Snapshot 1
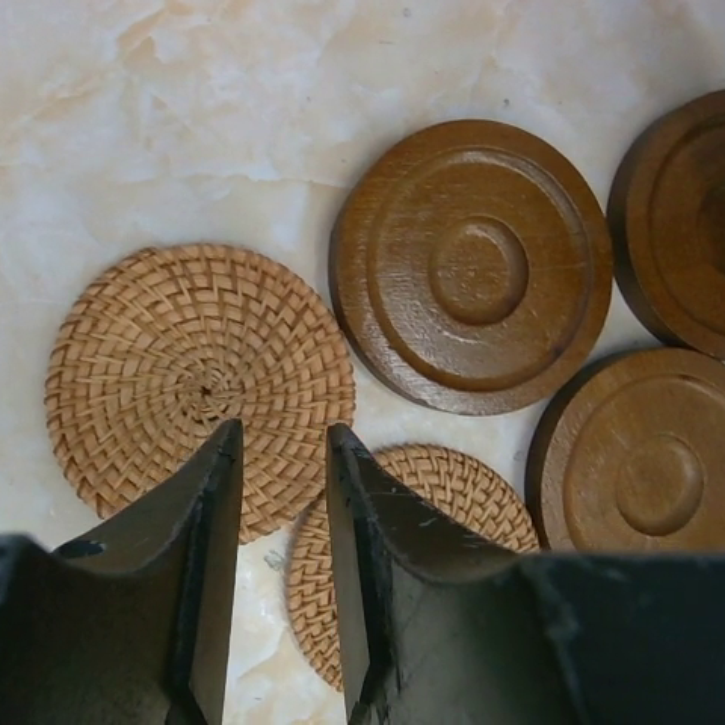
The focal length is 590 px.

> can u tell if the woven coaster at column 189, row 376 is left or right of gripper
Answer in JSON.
{"estimate": "left"}
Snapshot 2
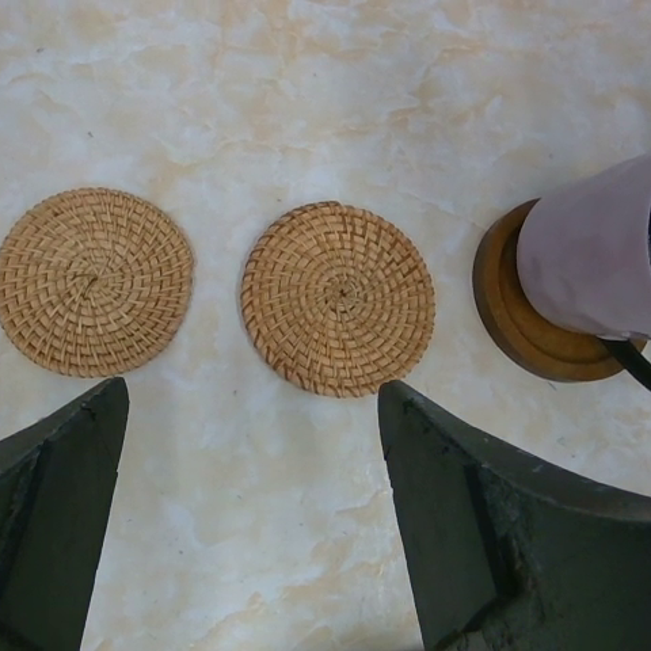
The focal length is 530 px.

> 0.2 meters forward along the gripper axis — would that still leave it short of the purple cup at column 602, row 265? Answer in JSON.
{"estimate": false}
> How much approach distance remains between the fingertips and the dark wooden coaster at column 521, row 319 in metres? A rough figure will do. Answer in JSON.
{"estimate_m": 0.11}
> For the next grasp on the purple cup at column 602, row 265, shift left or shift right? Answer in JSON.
{"estimate": "right"}
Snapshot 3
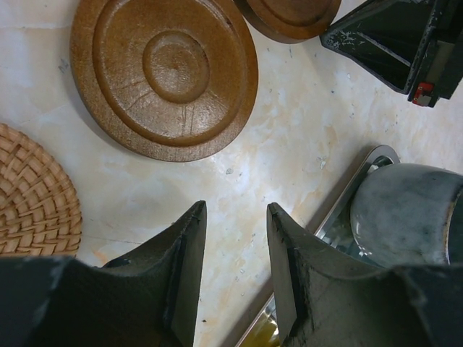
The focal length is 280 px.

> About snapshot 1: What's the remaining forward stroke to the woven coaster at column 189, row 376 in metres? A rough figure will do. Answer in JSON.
{"estimate_m": 0.05}
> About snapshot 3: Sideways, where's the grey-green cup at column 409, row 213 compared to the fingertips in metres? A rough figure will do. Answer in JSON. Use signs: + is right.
{"right_m": 0.13}
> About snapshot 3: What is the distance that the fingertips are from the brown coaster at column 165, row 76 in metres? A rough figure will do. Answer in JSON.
{"estimate_m": 0.09}
